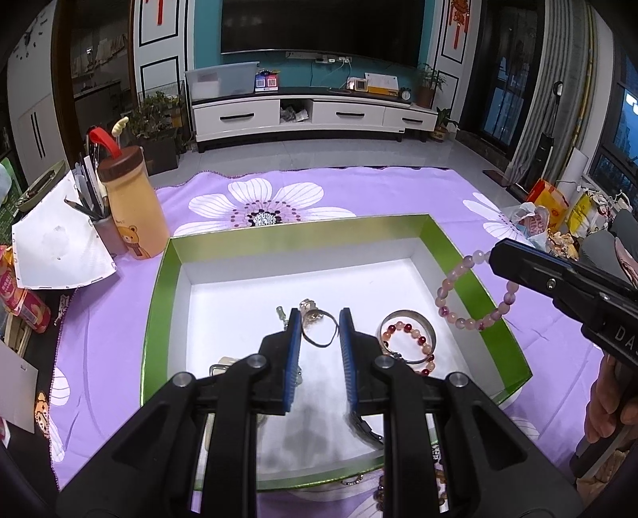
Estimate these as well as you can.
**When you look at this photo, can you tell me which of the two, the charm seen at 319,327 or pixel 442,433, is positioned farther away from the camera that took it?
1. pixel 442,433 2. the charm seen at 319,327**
2

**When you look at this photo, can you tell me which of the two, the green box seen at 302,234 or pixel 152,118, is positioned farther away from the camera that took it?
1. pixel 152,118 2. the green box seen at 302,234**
1

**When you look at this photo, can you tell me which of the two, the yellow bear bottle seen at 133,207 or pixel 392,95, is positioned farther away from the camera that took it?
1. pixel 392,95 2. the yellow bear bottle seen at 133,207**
1

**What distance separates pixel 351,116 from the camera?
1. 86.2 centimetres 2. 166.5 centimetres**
2

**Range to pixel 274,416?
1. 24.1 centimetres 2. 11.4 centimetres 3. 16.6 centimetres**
3

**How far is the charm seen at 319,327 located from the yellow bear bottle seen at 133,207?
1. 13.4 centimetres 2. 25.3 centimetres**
2

